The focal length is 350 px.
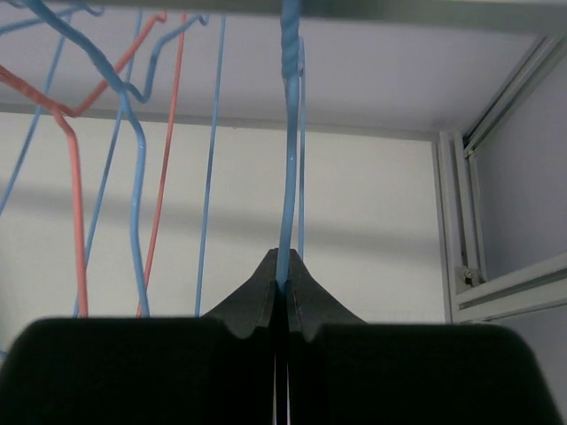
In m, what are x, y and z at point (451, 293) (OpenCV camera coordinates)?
(0.250, 0.115, 0.515)

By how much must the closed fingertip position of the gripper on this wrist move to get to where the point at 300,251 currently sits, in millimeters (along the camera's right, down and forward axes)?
(28, 38, 415)

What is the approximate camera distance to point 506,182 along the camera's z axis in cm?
55.0

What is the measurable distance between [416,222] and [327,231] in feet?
0.499

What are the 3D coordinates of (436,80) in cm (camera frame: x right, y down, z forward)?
(24.1, -21.8, 54.5)

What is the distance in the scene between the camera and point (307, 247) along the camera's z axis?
0.571m

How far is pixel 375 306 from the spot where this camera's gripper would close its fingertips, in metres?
0.423

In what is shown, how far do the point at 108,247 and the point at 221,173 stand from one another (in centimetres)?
22.8

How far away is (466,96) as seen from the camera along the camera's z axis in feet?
1.858

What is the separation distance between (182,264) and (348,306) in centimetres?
27.3

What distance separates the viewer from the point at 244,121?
0.675 metres

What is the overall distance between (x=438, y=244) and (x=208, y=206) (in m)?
0.393

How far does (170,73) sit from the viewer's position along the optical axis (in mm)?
593

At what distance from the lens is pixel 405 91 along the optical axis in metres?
0.573

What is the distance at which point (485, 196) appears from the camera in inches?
23.82

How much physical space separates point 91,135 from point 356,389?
767 mm

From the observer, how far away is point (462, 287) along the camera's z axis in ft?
1.623

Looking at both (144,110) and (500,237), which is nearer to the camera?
(500,237)

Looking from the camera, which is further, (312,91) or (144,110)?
(144,110)

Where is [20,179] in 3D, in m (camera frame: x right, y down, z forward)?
(-0.491, -0.070, 0.637)

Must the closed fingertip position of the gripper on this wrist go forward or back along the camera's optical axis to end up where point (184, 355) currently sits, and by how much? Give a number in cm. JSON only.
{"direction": "back", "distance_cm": 11.8}

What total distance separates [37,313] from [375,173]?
604mm

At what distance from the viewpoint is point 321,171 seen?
626mm

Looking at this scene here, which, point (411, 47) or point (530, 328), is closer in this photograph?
point (530, 328)

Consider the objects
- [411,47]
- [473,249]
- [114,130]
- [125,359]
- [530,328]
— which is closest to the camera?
[125,359]

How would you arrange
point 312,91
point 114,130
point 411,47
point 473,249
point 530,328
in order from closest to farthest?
1. point 530,328
2. point 411,47
3. point 473,249
4. point 312,91
5. point 114,130

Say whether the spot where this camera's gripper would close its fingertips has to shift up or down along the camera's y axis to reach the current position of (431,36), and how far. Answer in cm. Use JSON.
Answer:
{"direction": "up", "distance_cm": 26.9}
